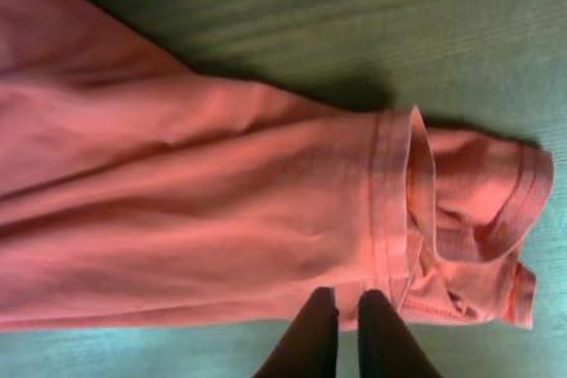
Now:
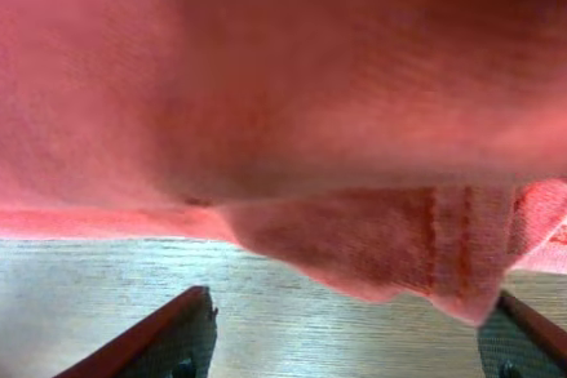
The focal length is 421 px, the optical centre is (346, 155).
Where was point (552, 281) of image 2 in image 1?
[417, 325]
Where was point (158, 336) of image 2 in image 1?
on the gripper
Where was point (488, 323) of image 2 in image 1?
on the gripper
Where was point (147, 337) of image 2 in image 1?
on the gripper
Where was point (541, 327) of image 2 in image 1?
on the gripper
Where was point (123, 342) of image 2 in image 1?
on the gripper
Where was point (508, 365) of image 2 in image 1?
on the gripper
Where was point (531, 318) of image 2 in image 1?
on the gripper
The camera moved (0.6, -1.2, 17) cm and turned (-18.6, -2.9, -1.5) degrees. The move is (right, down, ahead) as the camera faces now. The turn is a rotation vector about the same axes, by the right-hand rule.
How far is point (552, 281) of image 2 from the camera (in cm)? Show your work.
In image 1: (417, 325)
Lens distortion: small
Corrected for the turn = (417, 325) rotated by (18.6, 2.9, 1.5) degrees = (431, 183)
Disparity in x = 431 - 552 = -121 px
Pixels from centre = 431 - 346 = 85 px
Depth = (focal length * move right - pixels from centre * move ahead) / disparity = (421 * 0.6 - 85 * 17) / (-121) = (252.6 - 1445) / (-121) = -1192.4 / (-121) = 9.9 cm
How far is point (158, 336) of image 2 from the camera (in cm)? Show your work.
In image 1: it moves with the camera, so can't triangulate
Depth by eye: about 6.9 cm
